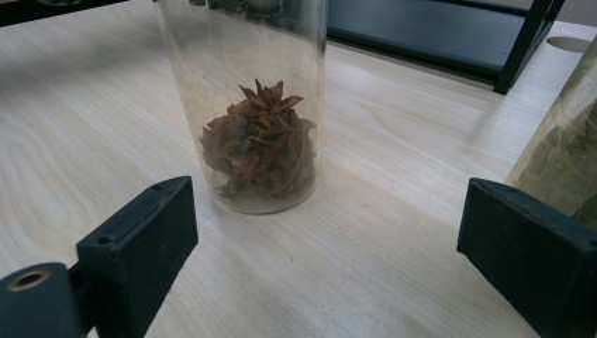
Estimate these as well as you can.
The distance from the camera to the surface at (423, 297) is 128 mm.
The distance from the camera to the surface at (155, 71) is 283 mm.
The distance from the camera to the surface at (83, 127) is 218 mm.
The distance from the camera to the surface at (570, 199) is 107 mm.
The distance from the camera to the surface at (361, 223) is 155 mm.
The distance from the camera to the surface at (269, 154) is 136 mm.
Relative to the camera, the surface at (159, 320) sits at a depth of 121 mm.
